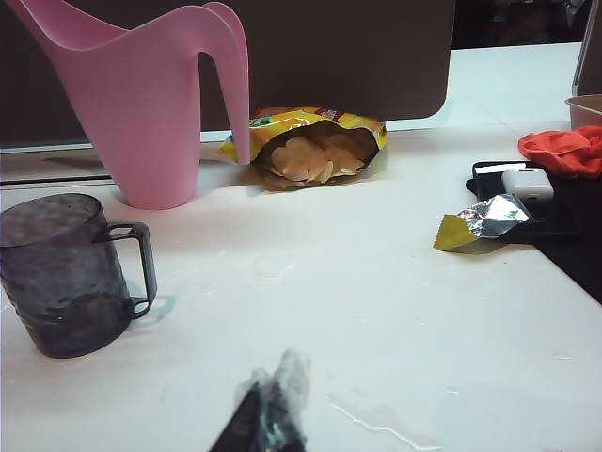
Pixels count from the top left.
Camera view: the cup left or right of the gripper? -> left
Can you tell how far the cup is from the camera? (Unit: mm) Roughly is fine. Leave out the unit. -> 286
